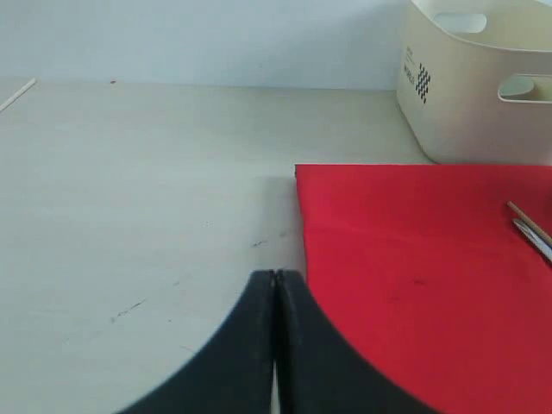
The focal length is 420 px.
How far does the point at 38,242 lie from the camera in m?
0.376

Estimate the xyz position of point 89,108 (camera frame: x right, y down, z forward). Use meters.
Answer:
(-0.257, -0.110, 0.593)

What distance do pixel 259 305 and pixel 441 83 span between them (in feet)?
1.413

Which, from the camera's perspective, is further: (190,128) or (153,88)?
(153,88)

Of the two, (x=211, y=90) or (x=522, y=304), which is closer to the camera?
(x=522, y=304)

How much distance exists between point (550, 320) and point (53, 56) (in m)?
0.704

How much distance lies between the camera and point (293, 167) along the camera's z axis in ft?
1.581

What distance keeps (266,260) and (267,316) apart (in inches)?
10.80

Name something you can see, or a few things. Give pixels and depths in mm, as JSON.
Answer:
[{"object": "tabletop", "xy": [130, 172], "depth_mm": 465}]

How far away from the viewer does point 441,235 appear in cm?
38.0

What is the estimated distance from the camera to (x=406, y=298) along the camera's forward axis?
0.322m

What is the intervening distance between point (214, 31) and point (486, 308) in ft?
1.658

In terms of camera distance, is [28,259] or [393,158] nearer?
[28,259]

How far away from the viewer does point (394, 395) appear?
0.064m

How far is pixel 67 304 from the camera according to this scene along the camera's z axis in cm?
32.4

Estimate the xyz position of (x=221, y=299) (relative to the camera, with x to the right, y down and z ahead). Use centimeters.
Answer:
(-4.1, 8.7, 32.9)

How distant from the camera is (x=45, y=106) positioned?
594 mm

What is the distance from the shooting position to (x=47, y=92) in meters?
0.634
